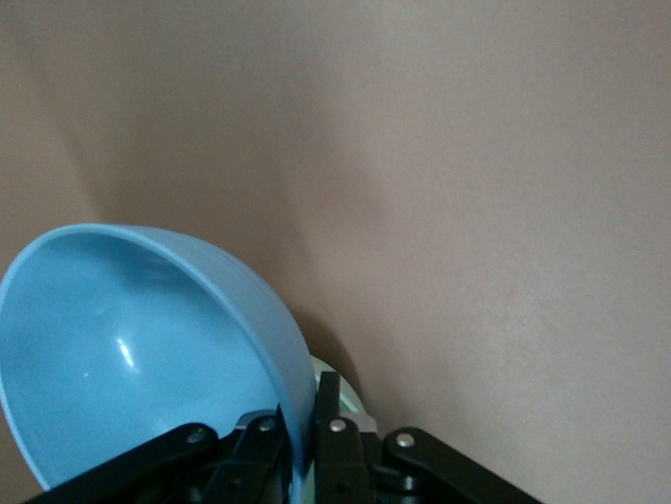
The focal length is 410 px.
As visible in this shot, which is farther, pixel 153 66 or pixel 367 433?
pixel 153 66

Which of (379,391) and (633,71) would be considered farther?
(379,391)

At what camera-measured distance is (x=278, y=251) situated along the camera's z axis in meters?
0.266

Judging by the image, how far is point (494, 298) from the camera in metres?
0.251

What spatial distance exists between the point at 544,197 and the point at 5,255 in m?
0.373

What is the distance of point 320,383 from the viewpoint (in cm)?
15.3

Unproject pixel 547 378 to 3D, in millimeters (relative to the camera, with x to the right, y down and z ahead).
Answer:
(133, 77, 256)

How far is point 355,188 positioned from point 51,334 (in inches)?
6.68

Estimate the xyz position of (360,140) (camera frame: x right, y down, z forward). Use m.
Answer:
(0.013, -0.069, 0.243)

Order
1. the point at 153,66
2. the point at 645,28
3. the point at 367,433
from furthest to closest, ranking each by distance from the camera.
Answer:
the point at 153,66 > the point at 645,28 > the point at 367,433

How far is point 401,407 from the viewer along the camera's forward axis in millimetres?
276

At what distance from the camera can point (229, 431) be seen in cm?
17.8

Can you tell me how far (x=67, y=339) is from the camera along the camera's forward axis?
0.166 m

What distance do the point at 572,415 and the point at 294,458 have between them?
0.223 metres

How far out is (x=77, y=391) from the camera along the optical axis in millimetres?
166

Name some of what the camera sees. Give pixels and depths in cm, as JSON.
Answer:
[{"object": "blue bowl", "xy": [136, 356], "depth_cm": 18.0}]

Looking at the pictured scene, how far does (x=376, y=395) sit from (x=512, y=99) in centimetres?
20.2

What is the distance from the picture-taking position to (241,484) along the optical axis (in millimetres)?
86
